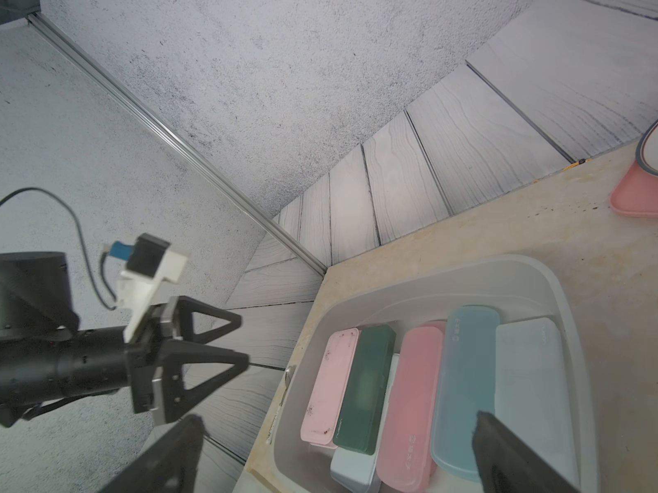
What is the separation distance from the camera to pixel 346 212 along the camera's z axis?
78.1cm

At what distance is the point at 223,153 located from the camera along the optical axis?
2.609 ft

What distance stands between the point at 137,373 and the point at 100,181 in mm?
624

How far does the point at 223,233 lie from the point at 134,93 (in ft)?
1.291

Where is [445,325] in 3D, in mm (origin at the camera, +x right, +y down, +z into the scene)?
(189, 120, 435)

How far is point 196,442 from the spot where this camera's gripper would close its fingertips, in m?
0.047

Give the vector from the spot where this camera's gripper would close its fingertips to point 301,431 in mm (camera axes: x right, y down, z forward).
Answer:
(-52, 247, 379)

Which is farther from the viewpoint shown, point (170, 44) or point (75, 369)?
point (170, 44)

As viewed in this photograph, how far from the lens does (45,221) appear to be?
59.5 centimetres

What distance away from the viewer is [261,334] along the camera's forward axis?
0.833 meters

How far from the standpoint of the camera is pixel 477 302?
16.66 inches

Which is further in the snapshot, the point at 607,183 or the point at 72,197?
the point at 72,197

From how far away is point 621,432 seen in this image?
24.1cm

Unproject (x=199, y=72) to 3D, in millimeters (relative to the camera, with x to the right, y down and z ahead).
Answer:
(-291, -366, 654)

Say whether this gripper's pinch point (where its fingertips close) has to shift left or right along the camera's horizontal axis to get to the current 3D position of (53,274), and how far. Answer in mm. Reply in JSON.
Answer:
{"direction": "left", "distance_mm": 233}

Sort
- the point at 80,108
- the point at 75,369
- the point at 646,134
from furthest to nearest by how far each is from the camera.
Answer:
the point at 80,108 > the point at 646,134 > the point at 75,369

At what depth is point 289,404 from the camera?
1.700 feet

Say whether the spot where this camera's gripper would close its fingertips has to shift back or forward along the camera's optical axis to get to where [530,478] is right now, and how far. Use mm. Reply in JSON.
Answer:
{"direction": "back", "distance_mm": 31}

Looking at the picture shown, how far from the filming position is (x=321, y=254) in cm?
95.4

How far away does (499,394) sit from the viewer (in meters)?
0.314

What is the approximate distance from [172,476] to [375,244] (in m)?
0.762

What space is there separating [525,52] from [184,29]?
63.2cm

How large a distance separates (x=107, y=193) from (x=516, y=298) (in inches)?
33.91

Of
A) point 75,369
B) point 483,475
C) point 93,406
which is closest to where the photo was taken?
point 483,475

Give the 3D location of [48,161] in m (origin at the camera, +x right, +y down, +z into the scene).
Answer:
(-0.599, -0.169, 0.625)

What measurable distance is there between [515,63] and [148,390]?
2.040 ft
